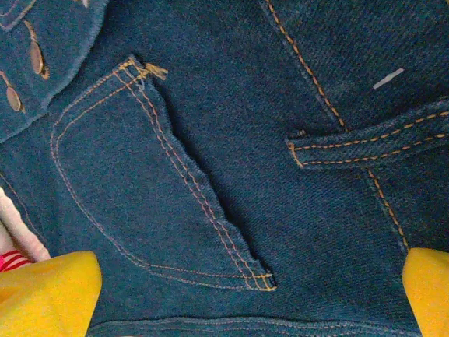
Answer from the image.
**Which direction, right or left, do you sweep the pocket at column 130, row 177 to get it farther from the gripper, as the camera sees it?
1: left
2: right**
1: left

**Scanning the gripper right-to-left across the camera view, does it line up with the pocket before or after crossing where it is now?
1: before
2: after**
2: after

